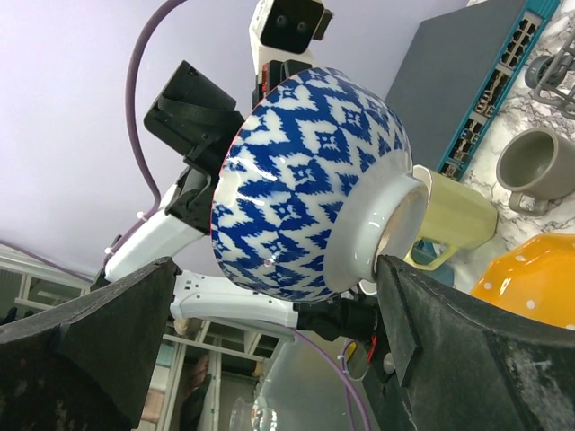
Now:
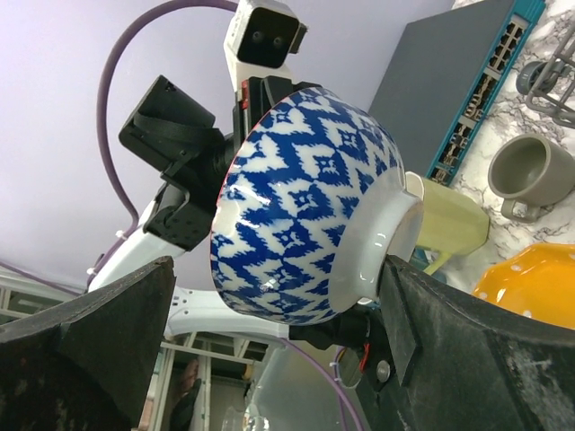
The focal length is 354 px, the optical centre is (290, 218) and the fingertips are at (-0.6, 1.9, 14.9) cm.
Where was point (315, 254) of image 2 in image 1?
[311, 228]
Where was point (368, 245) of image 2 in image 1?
[365, 224]
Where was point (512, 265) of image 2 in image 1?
[517, 255]
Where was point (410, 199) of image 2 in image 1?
[412, 182]
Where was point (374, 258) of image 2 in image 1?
[370, 237]
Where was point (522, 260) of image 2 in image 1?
[527, 251]
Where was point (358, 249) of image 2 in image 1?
[354, 227]
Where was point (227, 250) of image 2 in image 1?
[227, 219]
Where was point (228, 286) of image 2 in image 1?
[227, 257]
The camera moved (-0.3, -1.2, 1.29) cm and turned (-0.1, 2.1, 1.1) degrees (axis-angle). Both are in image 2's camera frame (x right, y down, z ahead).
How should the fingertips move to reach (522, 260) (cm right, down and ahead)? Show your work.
Same point in image 1: (527, 251)
Lens distortion: small
With the camera's turn undone = (527, 251) rotated by (0.1, -2.1, -1.1) degrees = (509, 245)
Shift in y = 245 - 260 = -15 px
Pixels from centre = 245 - 218 = 27 px
Depth = (focal length · move down - pixels from centre · move ahead) / shift = (354 · (-1.2) - 27 · 1.29) / (-15) = (-424.8 - 34.83) / (-15) = -459.63 / (-15) = 30.6 cm
Right of the camera ≈ 20.4 cm
Down from the camera ≈ 3.8 cm
Offset = (right, down, depth) - fingertips = (20.4, 3.8, 30.6) - (-0.6, 1.9, 14.9) = (21.0, 1.9, 15.7) cm
Would closing now pinch that exact spot? no
